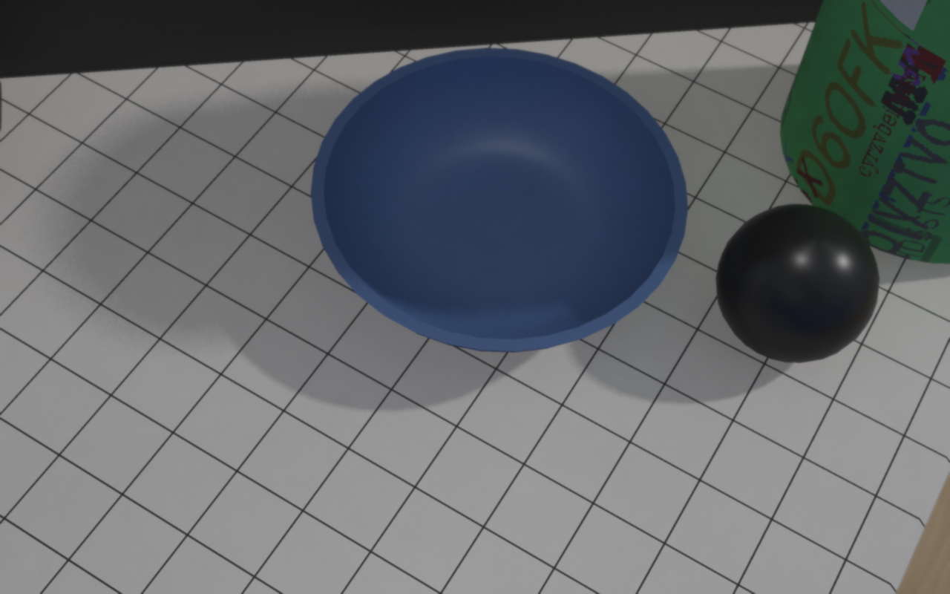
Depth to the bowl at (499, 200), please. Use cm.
32.5 cm
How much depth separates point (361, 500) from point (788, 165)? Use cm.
4.6 cm
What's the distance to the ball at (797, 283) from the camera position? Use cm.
28.1 cm
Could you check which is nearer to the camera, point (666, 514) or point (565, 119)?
point (666, 514)
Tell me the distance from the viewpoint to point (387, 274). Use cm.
30.8 cm
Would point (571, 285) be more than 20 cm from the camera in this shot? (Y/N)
Y
